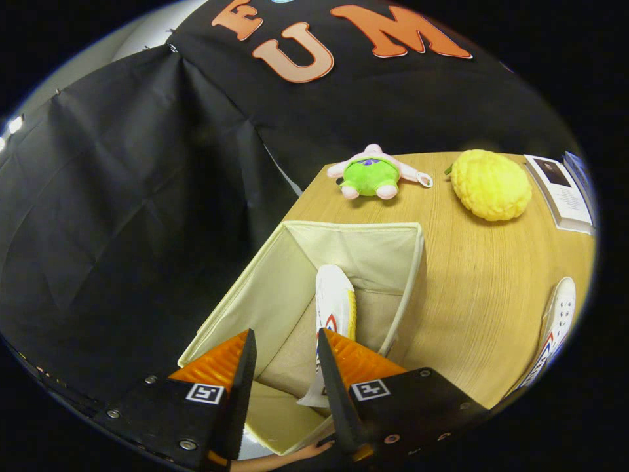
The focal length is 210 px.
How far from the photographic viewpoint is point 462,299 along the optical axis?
0.256 meters

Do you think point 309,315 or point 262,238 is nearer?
point 309,315

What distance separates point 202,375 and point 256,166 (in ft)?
3.271

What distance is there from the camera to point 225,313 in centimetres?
21.4

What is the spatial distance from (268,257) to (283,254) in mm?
28

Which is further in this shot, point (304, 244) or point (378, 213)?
point (378, 213)

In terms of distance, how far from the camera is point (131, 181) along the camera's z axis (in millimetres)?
570

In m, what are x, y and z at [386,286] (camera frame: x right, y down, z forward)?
(0.108, 0.083, 0.297)

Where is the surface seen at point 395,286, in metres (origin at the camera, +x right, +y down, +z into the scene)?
(0.117, 0.080, 0.285)

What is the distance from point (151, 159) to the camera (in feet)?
2.027

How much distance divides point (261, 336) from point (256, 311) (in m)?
0.056

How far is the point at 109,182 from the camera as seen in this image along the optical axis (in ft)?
1.638

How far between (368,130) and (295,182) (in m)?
0.522

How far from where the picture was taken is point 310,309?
363 millimetres

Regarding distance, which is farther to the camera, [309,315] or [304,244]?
[309,315]

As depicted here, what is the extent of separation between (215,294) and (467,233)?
3.164 ft

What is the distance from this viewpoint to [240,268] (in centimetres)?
97.2

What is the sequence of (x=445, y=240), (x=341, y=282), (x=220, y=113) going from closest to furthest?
(x=341, y=282), (x=445, y=240), (x=220, y=113)

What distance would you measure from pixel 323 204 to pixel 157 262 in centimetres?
67.1

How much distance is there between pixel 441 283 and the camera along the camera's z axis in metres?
0.297

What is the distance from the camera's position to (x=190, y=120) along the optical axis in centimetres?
71.3

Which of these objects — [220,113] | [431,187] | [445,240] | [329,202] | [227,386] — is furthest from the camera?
[220,113]

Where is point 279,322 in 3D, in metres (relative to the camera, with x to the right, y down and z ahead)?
(-0.052, 0.157, 0.310)
